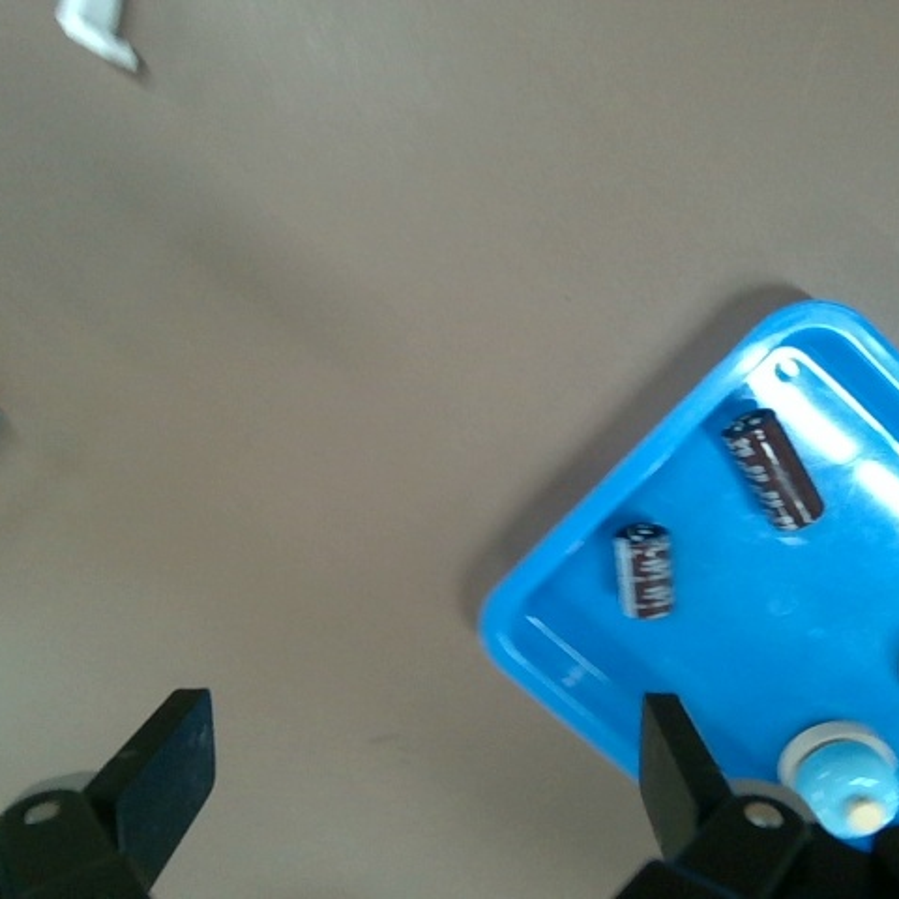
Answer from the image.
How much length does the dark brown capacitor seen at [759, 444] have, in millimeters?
66 mm
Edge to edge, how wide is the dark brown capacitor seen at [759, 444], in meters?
0.028 m
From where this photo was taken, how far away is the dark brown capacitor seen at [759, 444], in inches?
14.5 in
